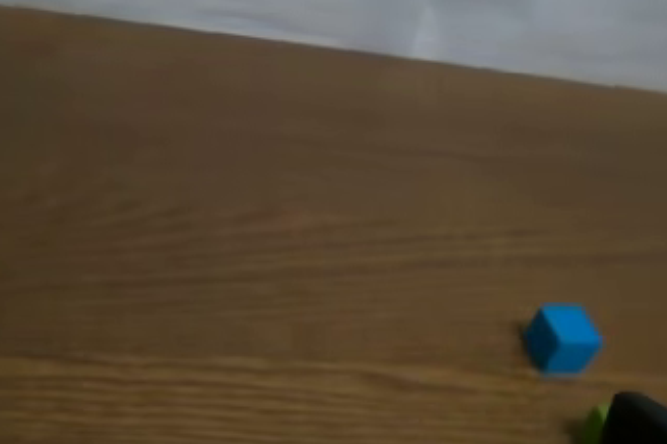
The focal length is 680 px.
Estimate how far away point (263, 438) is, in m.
0.305
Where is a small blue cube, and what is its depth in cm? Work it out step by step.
Pixel: (561, 336)
Endpoints: (537, 315), (587, 365)
Apparent span = √((587 - 537)² + (365 - 315)²) = 71 px
Actual span ≈ 3.7 cm
Distance from the camera = focal length · actual span / apparent span = 680 · 3.7 / 71 = 35.4 cm
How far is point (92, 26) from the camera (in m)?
0.596
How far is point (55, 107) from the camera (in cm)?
48.5
